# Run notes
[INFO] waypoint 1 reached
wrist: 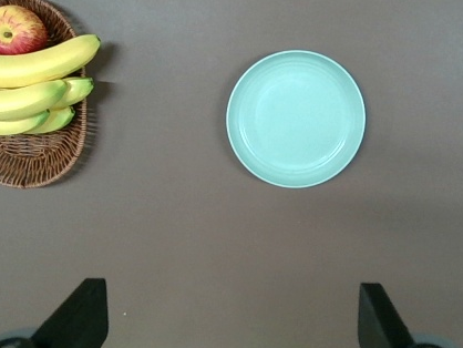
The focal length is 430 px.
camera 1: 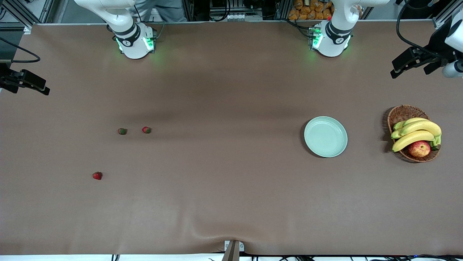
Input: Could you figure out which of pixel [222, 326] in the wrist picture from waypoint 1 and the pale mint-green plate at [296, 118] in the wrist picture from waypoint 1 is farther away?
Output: Pixel [222, 326] in the wrist picture from waypoint 1
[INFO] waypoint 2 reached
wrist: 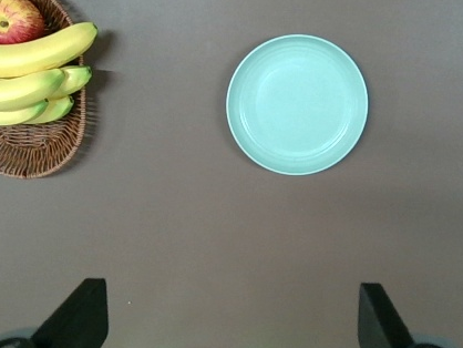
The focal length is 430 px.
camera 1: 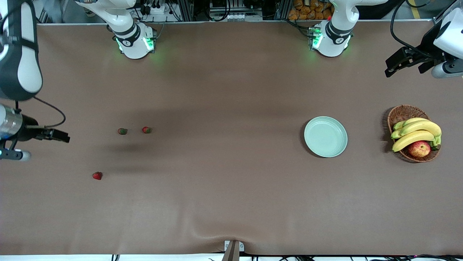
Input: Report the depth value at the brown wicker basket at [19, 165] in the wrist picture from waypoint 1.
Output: 0.670 m
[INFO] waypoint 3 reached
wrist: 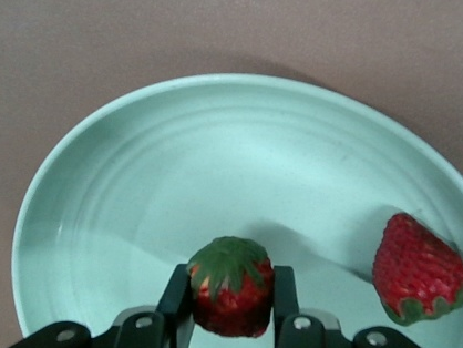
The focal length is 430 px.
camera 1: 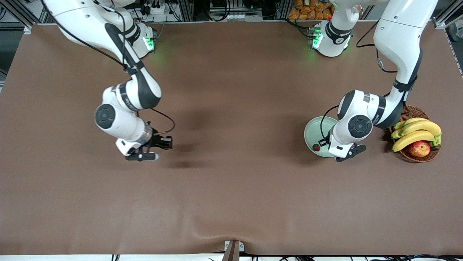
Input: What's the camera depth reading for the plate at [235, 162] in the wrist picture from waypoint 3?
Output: 0.169 m
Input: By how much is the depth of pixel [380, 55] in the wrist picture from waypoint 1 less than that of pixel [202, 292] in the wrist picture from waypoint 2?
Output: 0.116 m
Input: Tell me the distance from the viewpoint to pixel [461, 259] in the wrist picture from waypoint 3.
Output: 0.144 m
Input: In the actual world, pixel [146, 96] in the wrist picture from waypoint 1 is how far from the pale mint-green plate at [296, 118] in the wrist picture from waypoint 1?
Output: 0.225 m
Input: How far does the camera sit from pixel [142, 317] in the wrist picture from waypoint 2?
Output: 0.739 m
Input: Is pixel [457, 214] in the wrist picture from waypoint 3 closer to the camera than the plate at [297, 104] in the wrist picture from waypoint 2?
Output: Yes
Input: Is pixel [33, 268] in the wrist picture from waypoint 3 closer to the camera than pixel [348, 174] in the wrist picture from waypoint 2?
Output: Yes
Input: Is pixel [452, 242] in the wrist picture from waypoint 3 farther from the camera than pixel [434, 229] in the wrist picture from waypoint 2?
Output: No
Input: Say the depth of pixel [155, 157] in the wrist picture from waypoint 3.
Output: 0.176 m
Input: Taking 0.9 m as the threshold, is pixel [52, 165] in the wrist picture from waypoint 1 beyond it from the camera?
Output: No
